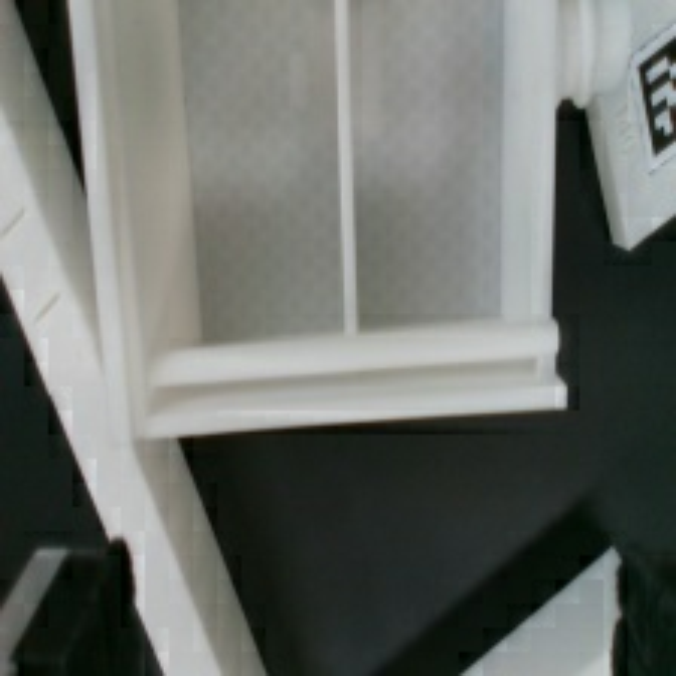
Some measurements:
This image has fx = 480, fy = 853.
From the camera's viewpoint, is the tagged block at <641, 122> closer in than point <122, 436>? Yes or no? No.
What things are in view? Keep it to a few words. White divided tray, white bar, tagged white piece, gripper fingers
Depth of point <360, 535> from the viewer (metres)? Roughly is fine. 0.21 m.
How far is point <336, 137> from me, looking through this camera (metres)? Roughly is fine. Close to 0.19 m.
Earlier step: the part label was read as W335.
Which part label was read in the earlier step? The part label was read as W335.
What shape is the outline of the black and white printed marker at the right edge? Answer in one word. Square
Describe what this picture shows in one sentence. A white frame-like tray with a thin divider sits over a dark surface, with other white pieces around it and dark gripper parts at the lower corners.
